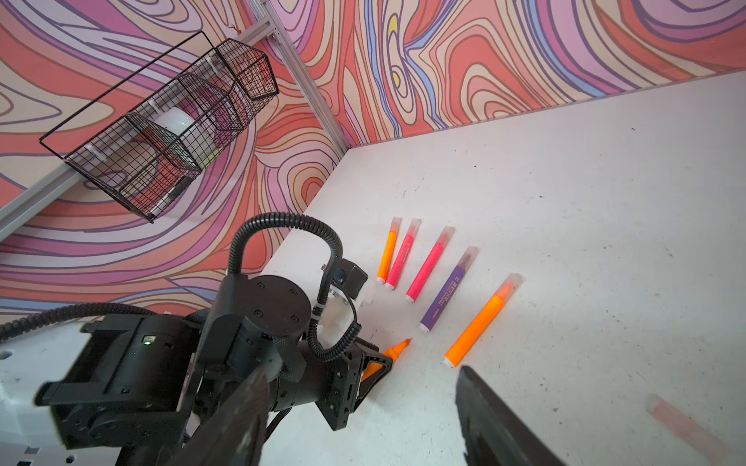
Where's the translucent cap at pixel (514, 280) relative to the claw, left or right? right
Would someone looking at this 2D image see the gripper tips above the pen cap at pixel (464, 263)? no
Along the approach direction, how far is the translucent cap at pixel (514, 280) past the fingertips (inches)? approx. 8.5 inches
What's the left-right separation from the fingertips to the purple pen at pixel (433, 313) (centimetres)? right by 9.8 centimetres
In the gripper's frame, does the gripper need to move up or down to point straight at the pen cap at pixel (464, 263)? down
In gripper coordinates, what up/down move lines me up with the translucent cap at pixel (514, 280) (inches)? down by 4.5 inches
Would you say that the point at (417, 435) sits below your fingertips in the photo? yes
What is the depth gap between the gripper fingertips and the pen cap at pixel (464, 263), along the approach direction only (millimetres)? approx. 263 millimetres
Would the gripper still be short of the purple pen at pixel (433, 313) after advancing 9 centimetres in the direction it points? yes
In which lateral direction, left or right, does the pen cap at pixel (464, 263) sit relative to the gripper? right
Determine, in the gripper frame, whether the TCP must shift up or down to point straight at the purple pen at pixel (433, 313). down
